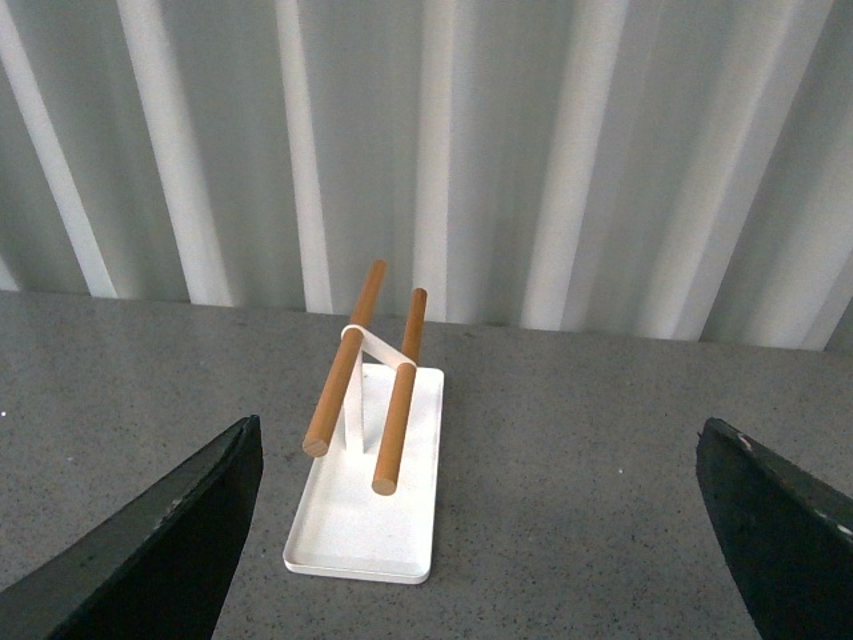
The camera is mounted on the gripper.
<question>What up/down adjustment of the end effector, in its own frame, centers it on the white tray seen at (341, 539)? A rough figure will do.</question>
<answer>27 centimetres down.</answer>
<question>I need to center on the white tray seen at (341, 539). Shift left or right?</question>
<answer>Confirmed: left.</answer>
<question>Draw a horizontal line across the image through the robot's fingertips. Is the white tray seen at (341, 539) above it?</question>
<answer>No.</answer>
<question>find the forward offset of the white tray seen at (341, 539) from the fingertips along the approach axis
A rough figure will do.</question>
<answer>Close to 19 centimetres.</answer>
